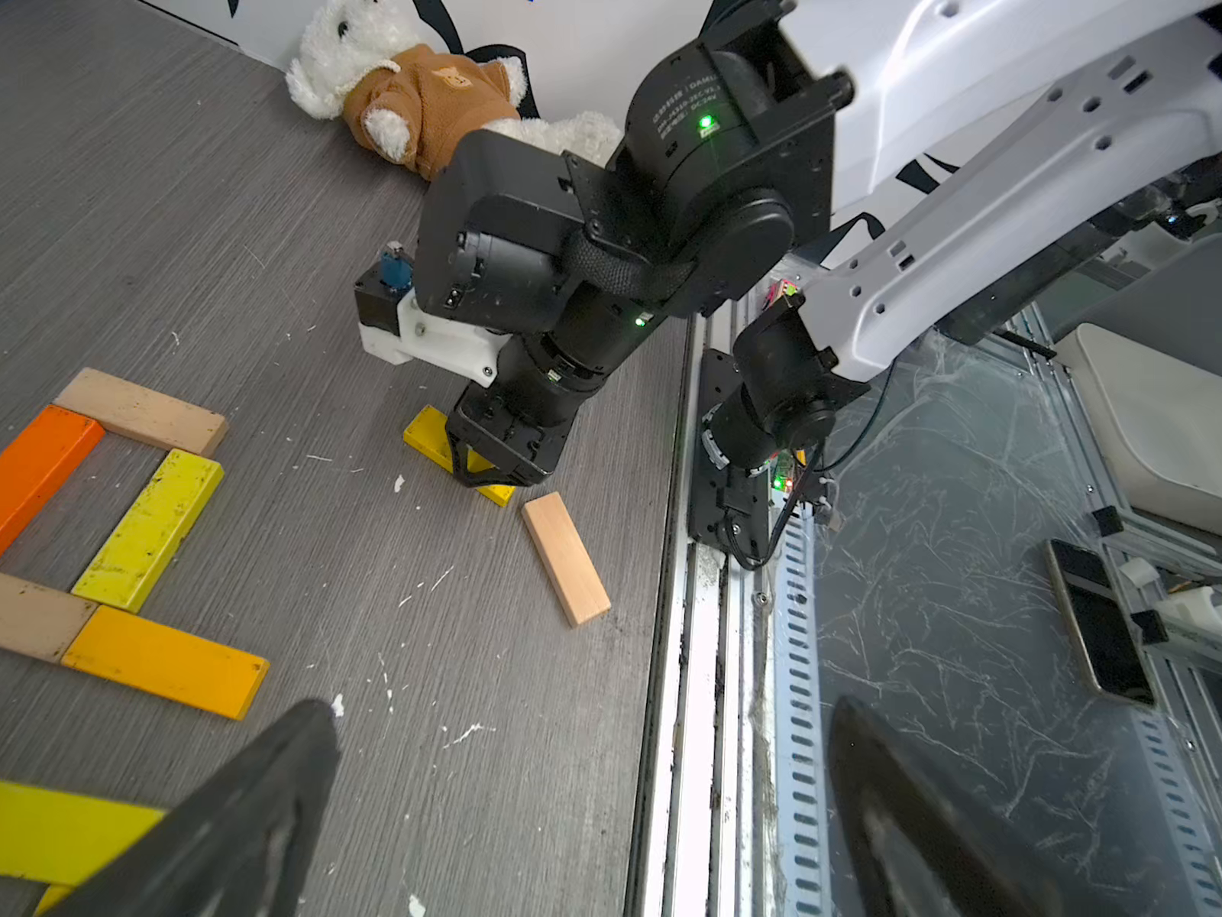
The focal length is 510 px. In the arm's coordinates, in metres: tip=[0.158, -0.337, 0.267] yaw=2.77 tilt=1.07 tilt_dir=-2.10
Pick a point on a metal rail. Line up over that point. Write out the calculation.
Metal rail: at (694, 635)
Where the gripper would land: (451, 776)
Gap right in the image ≈ 0.170 m
Gap up in the image ≈ 0.084 m
Image right, in the arm's axes = (cos(yaw), sin(yaw)) = (cos(2.77), sin(2.77)) = (-0.932, 0.363)
Image up, in the arm's axes = (-sin(yaw), cos(yaw)) = (-0.363, -0.932)
Move = gap right × image right + gap up × image up = 0.170 × (-0.932, 0.363) + 0.084 × (-0.363, -0.932) = (-0.189, -0.017) m
New position = tip + move = (0.158, -0.337) + (-0.189, -0.017) = (-0.031, -0.354) m
Length of the move = √((-0.189)² + (-0.017)²) = 0.190 m
Already lined up (within 0.02 m)? 0.190 ≥ 0.02, so no
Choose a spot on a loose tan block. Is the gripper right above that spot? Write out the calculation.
Loose tan block: at (566, 559)
Where the gripper would land: (451, 776)
Gap right in the image ≈ 0.067 m
Gap up in the image ≈ 0.126 m
Image right, in the arm's axes = (cos(yaw), sin(yaw)) = (cos(2.77), sin(2.77)) = (-0.932, 0.363)
Image up, in the arm's axes = (-sin(yaw), cos(yaw)) = (-0.363, -0.932)
Move = gap right × image right + gap up × image up = 0.067 × (-0.932, 0.363) + 0.126 × (-0.363, -0.932) = (-0.108, -0.093) m
New position = tip + move = (0.158, -0.337) + (-0.108, -0.093) = (0.050, -0.430) m
Length of the move = √((-0.108)² + (-0.093)²) = 0.143 m
Lined up (within 0.02 m)? 0.143 ≥ 0.02, so no
